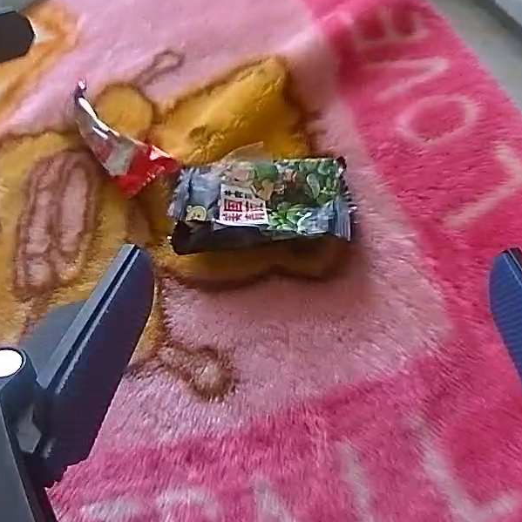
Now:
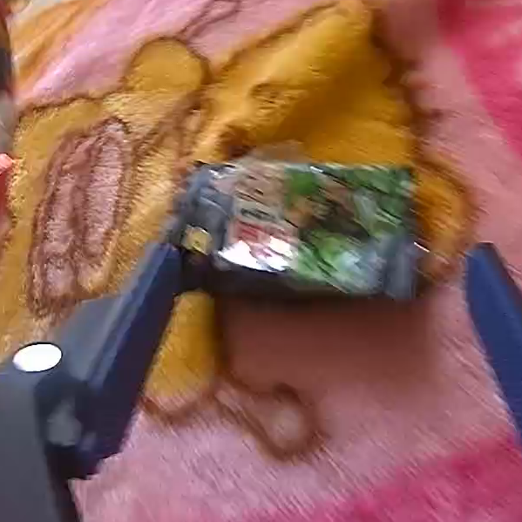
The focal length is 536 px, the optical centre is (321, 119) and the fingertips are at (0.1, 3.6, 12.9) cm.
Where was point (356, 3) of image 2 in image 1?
[275, 64]
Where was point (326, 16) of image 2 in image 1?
[251, 73]
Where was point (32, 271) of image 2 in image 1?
[16, 266]
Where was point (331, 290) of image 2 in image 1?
[251, 272]
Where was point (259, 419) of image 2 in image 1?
[189, 370]
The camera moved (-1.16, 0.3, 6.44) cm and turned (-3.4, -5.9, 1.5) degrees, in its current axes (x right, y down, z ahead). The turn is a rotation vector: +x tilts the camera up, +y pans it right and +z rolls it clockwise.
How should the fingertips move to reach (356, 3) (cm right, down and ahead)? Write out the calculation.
Match in image 1: (275, 64)
Lens distortion: too large to triangulate
Depth by eye: about 23.0 cm
Right of the camera = (x - centre x) * depth / focal length = (356 - 321) * 23.0 / 536 = 1.5 cm
Down from the camera = (y - centre y) * depth / focal length = (3 - 119) * 23.0 / 536 = -5.0 cm
From the fingertips = (right, down, depth) - fingertips = (1.5, -5.0, 23.0) - (0.1, 3.6, 12.9) = (1.4, -8.6, 10.1) cm
Between the fingers? no
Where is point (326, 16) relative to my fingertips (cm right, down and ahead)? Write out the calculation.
Match in image 1: (251, 73)
Lens distortion: too large to triangulate
Depth by eye: about 23.4 cm
Right of the camera = (x - centre x) * depth / focal length = (326 - 321) * 23.4 / 536 = 0.2 cm
Down from the camera = (y - centre y) * depth / focal length = (16 - 119) * 23.4 / 536 = -4.5 cm
From the fingertips = (right, down, depth) - fingertips = (0.2, -4.5, 23.4) - (0.1, 3.6, 12.9) = (0.1, -8.1, 10.5) cm
Between the fingers? no
